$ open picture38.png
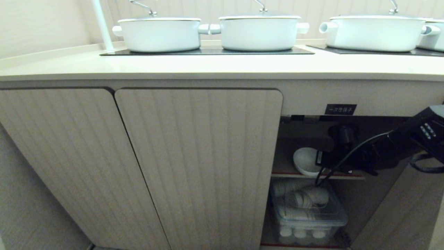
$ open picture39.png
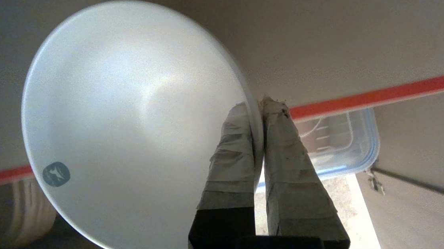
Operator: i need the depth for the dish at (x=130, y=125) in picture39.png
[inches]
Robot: 6.6 in, roughly.
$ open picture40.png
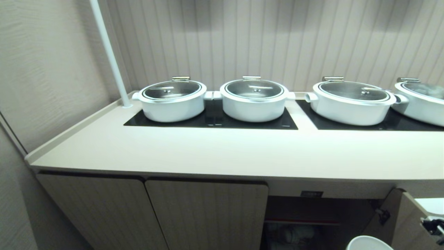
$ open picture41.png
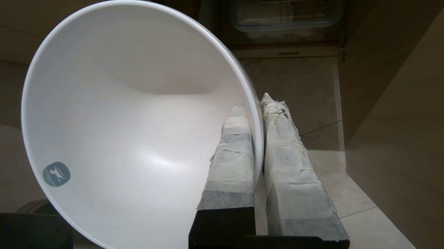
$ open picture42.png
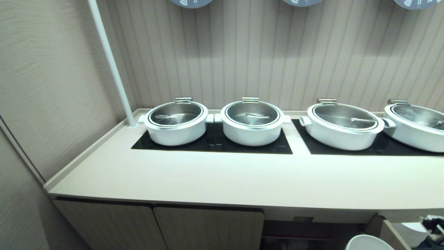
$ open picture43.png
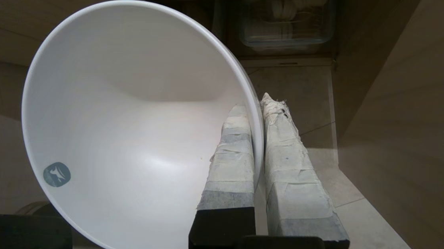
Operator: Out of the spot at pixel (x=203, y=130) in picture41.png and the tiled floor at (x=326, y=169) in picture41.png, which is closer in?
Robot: The spot at pixel (x=203, y=130) in picture41.png, it seems.
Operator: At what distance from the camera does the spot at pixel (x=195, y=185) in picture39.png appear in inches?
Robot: Maybe 6.3 in.
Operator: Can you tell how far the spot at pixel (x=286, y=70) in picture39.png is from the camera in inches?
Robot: The spot at pixel (x=286, y=70) in picture39.png sits about 7.5 in away.
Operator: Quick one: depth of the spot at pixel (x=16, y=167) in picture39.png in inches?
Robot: Depth: 9.4 in.
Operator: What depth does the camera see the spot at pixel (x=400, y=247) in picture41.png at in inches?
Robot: 33.9 in from the camera.
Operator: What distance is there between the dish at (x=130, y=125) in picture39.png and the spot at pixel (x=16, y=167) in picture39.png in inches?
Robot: I get 5.9 in.
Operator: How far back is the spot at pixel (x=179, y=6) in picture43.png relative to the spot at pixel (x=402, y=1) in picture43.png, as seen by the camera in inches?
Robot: It's 16.2 in deeper.
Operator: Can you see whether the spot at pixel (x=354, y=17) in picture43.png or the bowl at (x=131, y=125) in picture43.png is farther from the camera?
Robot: It would be the spot at pixel (x=354, y=17) in picture43.png.
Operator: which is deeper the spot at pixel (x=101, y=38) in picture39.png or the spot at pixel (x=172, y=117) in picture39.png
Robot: The spot at pixel (x=172, y=117) in picture39.png, by depth.
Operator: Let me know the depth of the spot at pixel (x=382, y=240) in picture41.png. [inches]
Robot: Depth: 34.8 in.
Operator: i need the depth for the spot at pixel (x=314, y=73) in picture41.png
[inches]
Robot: That's 36.7 in.
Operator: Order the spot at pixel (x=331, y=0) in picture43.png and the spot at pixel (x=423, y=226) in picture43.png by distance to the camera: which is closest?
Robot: Should be the spot at pixel (x=423, y=226) in picture43.png.
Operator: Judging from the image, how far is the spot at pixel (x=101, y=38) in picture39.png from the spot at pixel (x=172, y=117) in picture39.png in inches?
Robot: About 2.4 in apart.
